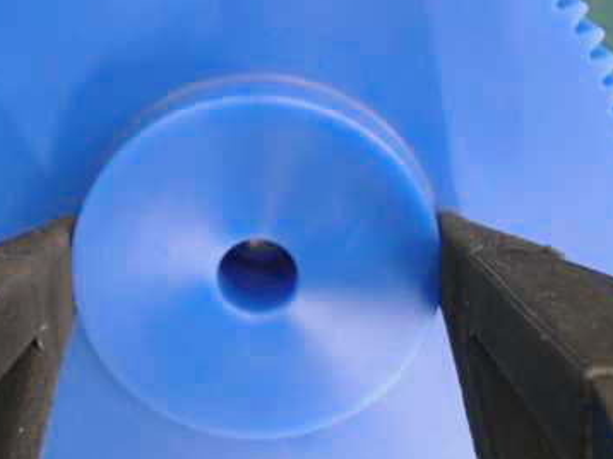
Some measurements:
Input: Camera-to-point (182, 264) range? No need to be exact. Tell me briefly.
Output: About 6 inches from the camera.
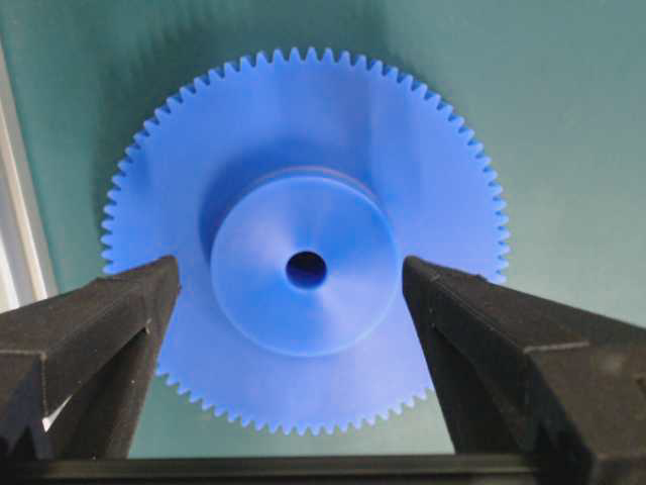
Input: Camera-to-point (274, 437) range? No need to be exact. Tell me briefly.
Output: About 9 inches from the camera.
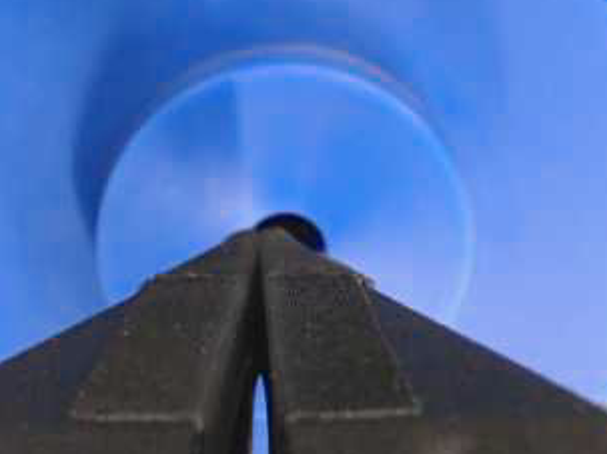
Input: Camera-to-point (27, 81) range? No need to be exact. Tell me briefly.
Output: About 8 inches from the camera.
